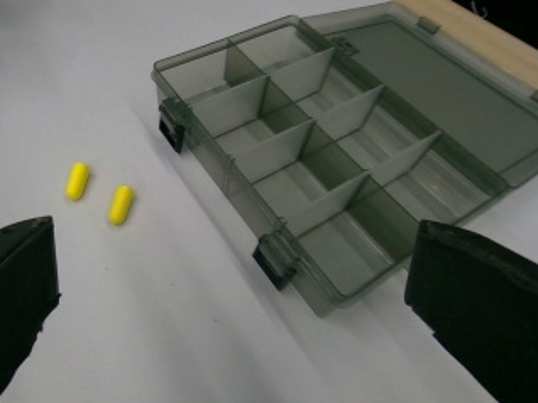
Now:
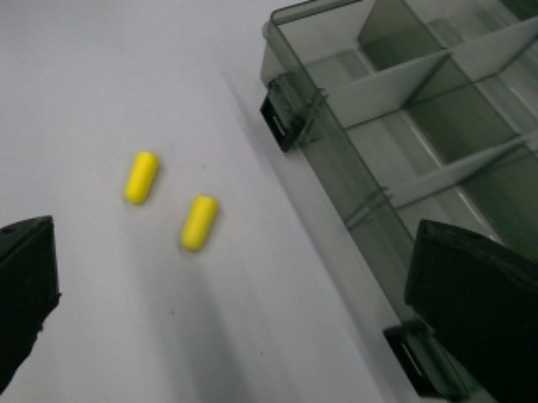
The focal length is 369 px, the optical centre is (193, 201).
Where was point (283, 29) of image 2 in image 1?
[164, 74]
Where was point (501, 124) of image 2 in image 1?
[302, 113]
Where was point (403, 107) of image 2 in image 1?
[259, 117]
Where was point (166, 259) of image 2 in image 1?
[99, 234]
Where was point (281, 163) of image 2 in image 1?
[178, 162]
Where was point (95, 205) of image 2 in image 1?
[44, 206]
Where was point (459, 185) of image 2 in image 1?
[299, 161]
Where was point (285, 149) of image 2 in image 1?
[178, 151]
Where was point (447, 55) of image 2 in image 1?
[267, 77]
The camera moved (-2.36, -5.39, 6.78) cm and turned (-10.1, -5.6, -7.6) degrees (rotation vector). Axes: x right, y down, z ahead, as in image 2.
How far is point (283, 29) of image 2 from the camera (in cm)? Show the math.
Same point in image 1: (164, 74)
Lens distortion: small
Without the rotation = (164, 74) rotated by (10.1, 5.6, 7.6) degrees = (222, -5)
Parallax in x = 222 - 283 = -61 px
Pixels from centre = 222 - 193 = 29 px
Depth = (focal length × move right - pixels from centre × move ahead) / parallax = (369 × (-2.36) - 29 × 6.78) / (-61) = (-870.84 - 196.62) / (-61) = -1067.46 / (-61) = 17.5 cm
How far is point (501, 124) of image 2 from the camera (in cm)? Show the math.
Same point in image 1: (302, 113)
Lens distortion: small
Without the rotation = (302, 113) rotated by (10.1, 5.6, 7.6) degrees = (367, 55)
Parallax in x = 367 - 501 = -134 px
Pixels from centre = 367 - 193 = 174 px
Depth = (focal length × move right - pixels from centre × move ahead) / parallax = (369 × (-2.36) - 174 × 6.78) / (-134) = (-870.84 - 1179.72) / (-134) = -2050.56 / (-134) = 15.3 cm
